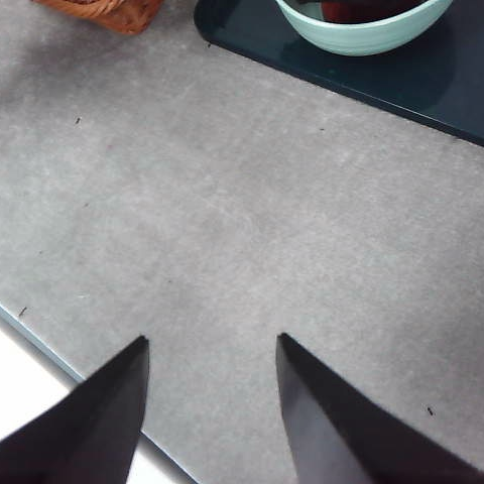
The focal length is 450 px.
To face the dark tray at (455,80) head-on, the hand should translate 15 centimeters to the right and 6 centimeters up.
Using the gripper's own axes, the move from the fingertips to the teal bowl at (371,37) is 9 centimeters to the right, 9 centimeters up and 18 centimeters forward.
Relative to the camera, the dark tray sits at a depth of 28 centimeters.
